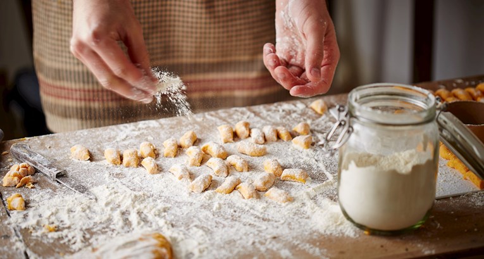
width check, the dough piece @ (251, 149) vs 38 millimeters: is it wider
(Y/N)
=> N
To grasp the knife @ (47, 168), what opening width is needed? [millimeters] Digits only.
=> 16
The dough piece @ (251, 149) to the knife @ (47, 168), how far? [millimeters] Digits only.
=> 253
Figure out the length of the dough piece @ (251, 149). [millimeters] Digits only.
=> 38
